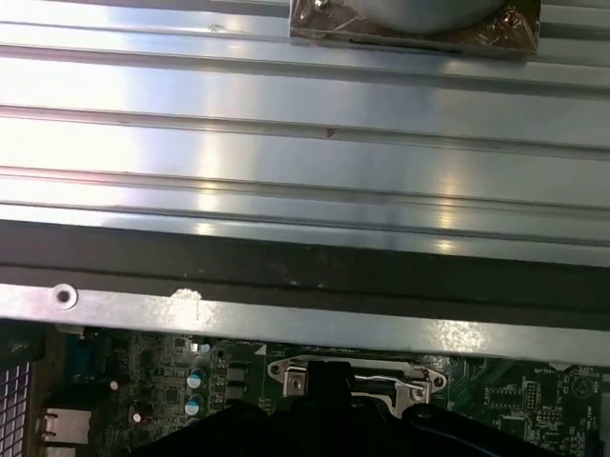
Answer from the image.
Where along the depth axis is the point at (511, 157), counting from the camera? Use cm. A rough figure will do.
25 cm
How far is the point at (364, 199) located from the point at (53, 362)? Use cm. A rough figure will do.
20 cm
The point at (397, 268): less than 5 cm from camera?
No
